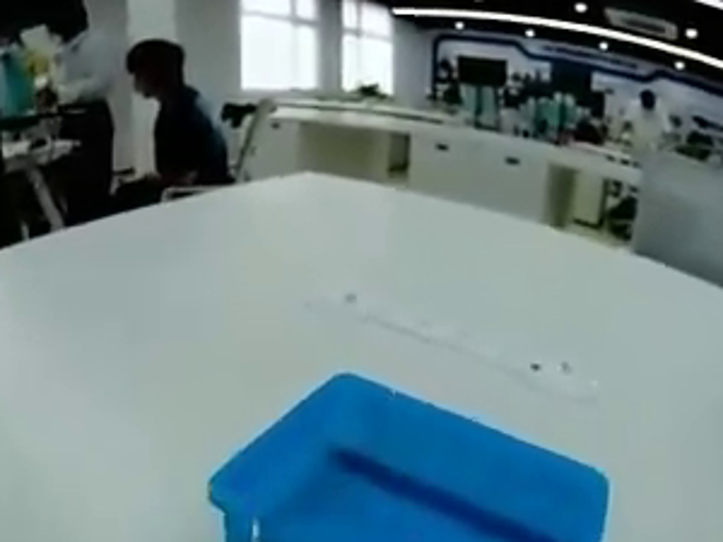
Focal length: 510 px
Query: does the blue container at pixel (422,523) sit closer to the lens than the point at (594,384) does
Reply YES or NO. Write 'null' for anything that's not in the picture.
Result: YES.
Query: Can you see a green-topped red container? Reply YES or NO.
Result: NO.
Query: How far is the point at (25,145) from me, looking through this camera in m?
Result: Depth: 1.834 m.
